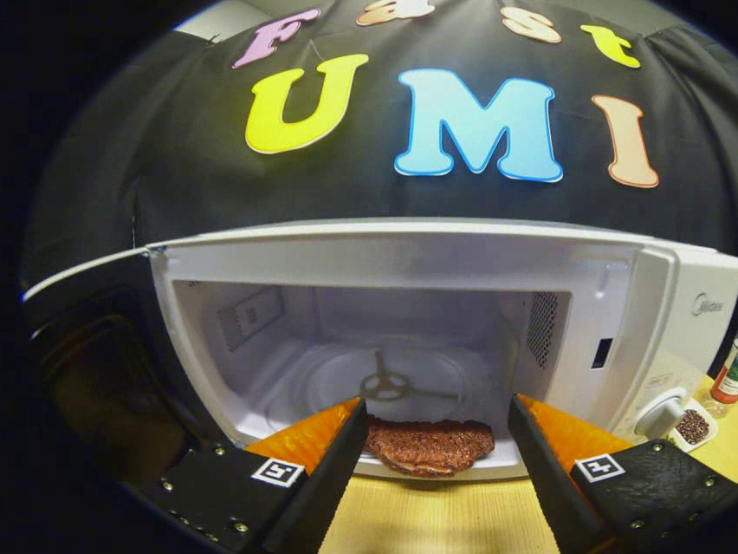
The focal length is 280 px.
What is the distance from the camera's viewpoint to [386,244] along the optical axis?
0.114 m

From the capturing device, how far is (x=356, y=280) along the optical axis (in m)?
0.125

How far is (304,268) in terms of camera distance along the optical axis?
0.130 metres

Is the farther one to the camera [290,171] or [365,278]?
[290,171]

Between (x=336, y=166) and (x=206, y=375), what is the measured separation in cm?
50.0

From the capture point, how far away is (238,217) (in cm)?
61.7

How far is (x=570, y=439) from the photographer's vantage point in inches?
2.84

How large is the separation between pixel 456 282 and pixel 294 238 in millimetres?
75

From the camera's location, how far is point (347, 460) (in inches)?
3.93

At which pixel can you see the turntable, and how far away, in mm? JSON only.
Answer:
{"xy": [387, 388], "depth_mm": 281}

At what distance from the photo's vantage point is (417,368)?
0.306 meters

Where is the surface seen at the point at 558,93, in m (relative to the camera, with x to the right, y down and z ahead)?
(0.383, -0.502, 0.403)

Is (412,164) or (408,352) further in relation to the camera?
(412,164)

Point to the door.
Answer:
[93,350]

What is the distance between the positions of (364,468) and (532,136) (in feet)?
2.198

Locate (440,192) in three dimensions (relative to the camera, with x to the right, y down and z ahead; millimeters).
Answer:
(131, -189, 517)

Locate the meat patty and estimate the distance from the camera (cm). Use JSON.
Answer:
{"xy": [429, 446], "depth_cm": 17.5}

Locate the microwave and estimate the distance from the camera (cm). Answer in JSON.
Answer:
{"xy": [430, 332], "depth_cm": 37.6}

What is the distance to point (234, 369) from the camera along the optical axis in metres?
0.253

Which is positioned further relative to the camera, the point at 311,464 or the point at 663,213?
the point at 663,213

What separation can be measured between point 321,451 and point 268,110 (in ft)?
2.503
